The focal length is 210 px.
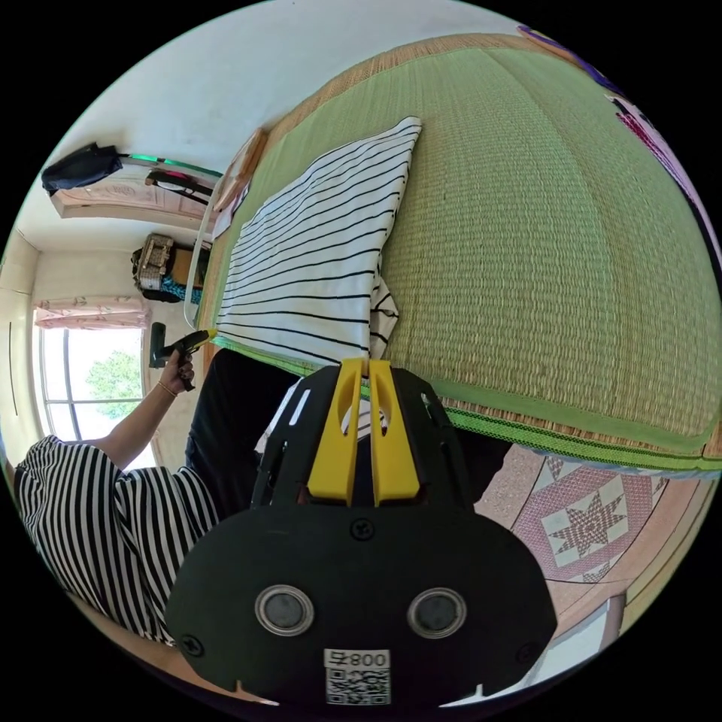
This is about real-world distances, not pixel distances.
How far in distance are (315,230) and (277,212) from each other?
0.207m

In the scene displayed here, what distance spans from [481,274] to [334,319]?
15.7cm

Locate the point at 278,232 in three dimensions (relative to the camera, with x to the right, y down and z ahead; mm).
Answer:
(-175, -271, 357)

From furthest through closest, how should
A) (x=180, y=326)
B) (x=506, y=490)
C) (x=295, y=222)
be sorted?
(x=180, y=326), (x=506, y=490), (x=295, y=222)

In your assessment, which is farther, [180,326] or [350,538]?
[180,326]

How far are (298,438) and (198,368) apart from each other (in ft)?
10.742

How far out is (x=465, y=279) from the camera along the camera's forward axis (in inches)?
6.39

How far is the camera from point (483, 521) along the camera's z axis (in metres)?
0.045

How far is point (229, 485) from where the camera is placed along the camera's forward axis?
35.0 cm

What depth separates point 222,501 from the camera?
0.320 meters

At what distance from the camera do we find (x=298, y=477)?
6.2 centimetres

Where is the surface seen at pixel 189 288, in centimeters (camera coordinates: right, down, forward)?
(-89.1, -40.1, 81.6)

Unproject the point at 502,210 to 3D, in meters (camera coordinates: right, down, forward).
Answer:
(0.123, -0.141, 0.136)

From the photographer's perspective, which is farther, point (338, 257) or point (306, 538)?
point (338, 257)

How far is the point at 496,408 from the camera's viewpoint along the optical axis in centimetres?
14.7

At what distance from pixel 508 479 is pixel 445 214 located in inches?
32.71

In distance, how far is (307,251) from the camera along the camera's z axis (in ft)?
0.919

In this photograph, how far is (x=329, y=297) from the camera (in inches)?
9.43

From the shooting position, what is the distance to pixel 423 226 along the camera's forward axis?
0.605ft

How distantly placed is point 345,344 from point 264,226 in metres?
0.423

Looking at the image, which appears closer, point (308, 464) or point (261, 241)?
point (308, 464)

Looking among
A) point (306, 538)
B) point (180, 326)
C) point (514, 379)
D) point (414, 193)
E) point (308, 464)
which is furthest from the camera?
point (180, 326)

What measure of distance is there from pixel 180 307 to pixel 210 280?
6.886 ft
